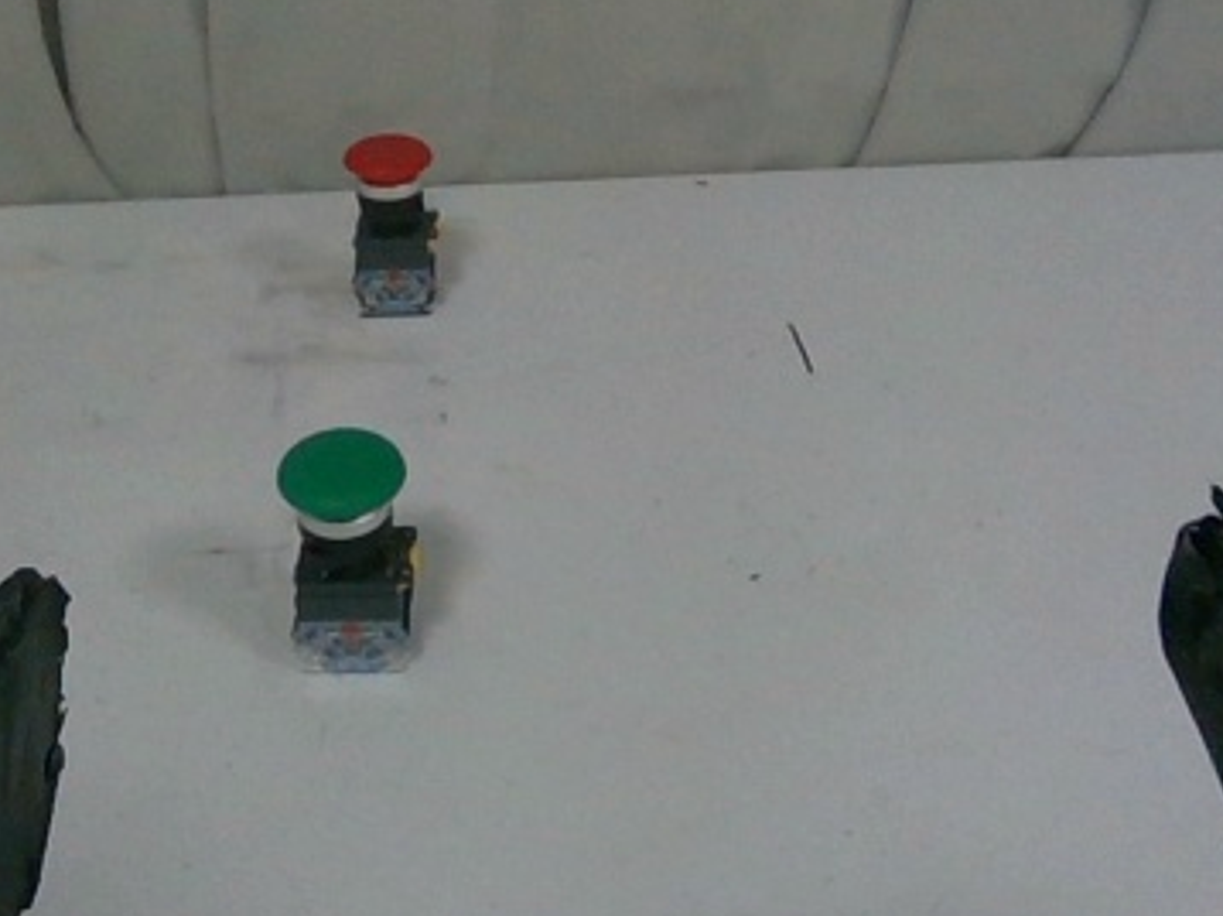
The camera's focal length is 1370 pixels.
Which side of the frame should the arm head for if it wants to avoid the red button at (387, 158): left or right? Right.
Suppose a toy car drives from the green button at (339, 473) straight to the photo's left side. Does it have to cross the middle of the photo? No.
